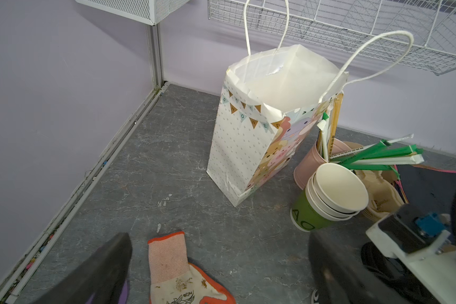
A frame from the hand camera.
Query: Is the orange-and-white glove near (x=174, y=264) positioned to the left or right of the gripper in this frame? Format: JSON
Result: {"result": "left"}
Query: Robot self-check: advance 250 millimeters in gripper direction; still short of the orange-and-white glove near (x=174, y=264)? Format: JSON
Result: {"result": false}
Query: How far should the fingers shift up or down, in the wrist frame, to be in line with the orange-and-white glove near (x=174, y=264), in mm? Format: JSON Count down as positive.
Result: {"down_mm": 233}
